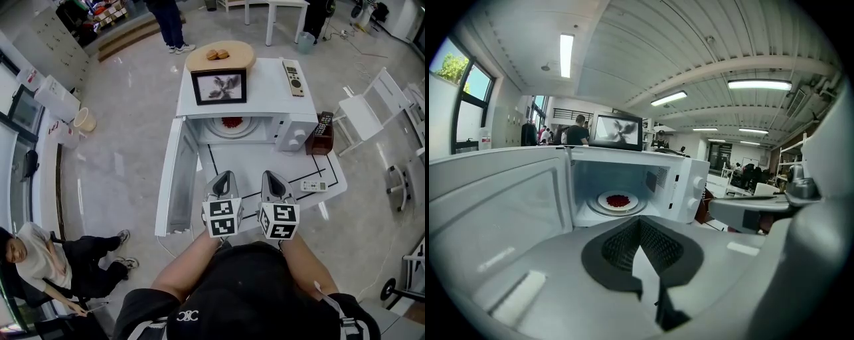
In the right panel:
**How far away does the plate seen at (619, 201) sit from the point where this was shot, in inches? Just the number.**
14.3

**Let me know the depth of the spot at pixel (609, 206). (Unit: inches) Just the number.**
12.9

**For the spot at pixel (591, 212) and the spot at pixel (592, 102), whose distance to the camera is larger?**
spot at pixel (592, 102)

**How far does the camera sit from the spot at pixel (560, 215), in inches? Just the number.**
7.2

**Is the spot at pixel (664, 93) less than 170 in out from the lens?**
yes

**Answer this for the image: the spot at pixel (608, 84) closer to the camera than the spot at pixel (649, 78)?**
no

